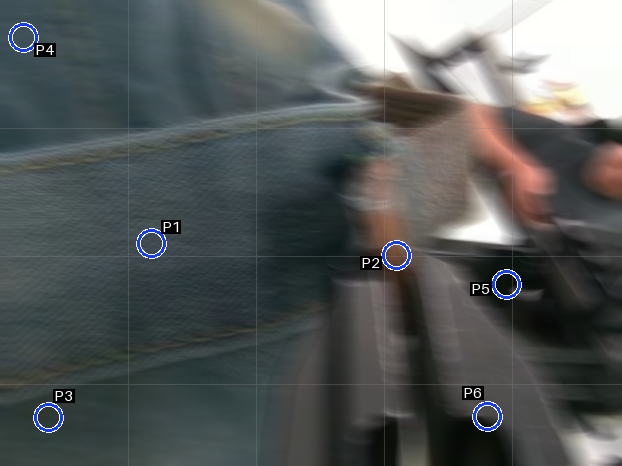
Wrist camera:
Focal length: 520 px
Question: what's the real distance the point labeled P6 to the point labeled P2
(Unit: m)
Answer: 0.03 m

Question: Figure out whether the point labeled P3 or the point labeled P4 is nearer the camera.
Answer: the point labeled P3

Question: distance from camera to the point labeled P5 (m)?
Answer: 0.17 m

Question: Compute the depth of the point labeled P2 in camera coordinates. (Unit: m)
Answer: 0.09 m

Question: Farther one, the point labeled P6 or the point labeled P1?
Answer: the point labeled P1

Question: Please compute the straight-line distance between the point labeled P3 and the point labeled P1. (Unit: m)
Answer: 0.04 m

